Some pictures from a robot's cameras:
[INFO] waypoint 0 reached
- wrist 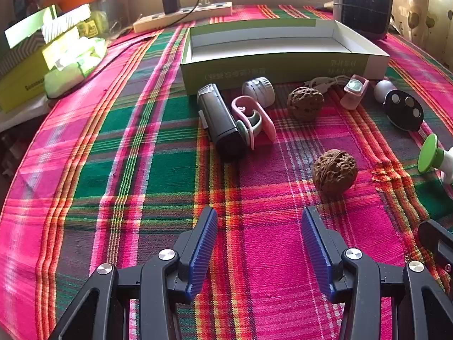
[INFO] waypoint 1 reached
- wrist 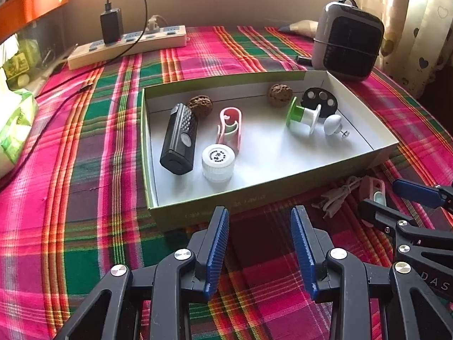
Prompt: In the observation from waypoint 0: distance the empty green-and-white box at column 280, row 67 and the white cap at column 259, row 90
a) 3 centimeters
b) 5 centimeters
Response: b)

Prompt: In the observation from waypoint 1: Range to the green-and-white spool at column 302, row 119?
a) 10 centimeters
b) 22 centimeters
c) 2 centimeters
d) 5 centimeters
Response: b)

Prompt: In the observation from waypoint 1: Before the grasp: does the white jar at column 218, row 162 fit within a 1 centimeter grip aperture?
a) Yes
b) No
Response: b)

